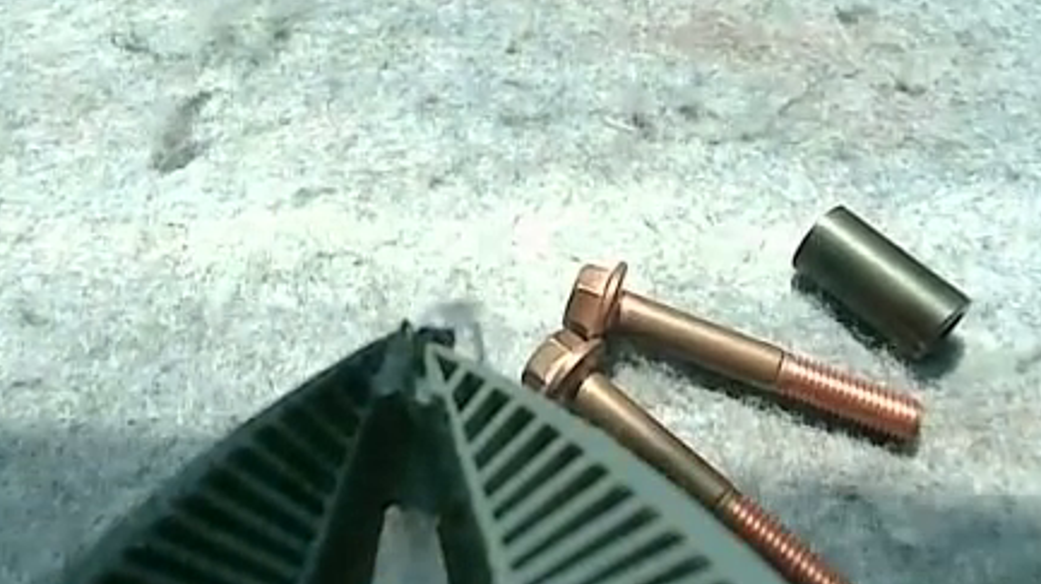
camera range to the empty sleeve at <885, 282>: 230mm
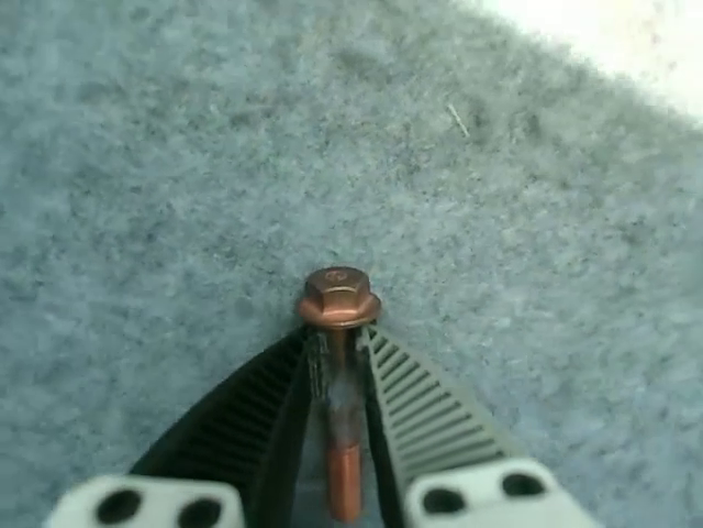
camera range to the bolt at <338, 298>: 107mm
